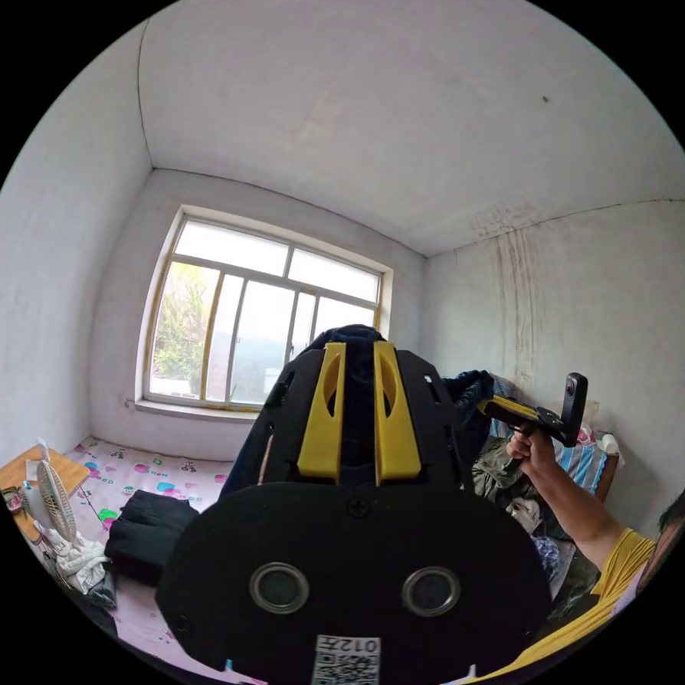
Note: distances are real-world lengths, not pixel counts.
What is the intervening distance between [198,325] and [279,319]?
0.86 metres

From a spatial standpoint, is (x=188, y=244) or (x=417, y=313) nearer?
(x=188, y=244)

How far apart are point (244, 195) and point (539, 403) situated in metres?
3.64

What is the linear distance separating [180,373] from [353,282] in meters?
2.31

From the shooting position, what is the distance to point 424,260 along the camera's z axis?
3192mm

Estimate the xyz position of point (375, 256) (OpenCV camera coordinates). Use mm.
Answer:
(438, -1149, 2730)

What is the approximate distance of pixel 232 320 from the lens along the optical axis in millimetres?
2059

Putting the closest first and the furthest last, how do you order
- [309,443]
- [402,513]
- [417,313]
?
[402,513] → [309,443] → [417,313]

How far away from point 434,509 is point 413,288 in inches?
129.39

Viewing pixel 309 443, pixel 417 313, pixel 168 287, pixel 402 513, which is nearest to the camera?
pixel 402 513

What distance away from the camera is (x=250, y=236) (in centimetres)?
215.3

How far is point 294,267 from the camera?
2.42 metres

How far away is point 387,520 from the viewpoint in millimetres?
43

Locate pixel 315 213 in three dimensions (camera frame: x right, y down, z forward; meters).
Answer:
(-0.336, -1.539, 2.314)

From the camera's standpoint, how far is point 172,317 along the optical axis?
5.753 feet

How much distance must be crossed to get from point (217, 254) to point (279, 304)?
2.912 feet

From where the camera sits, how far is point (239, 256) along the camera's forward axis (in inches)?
82.91

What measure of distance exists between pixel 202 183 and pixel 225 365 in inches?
78.02

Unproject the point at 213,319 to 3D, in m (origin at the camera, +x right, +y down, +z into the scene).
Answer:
(-1.304, -0.237, 1.960)

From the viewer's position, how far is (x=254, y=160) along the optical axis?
5.152 ft

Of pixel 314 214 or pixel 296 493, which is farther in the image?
pixel 314 214

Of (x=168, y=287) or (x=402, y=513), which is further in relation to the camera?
(x=168, y=287)

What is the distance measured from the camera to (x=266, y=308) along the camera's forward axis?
224.8 cm
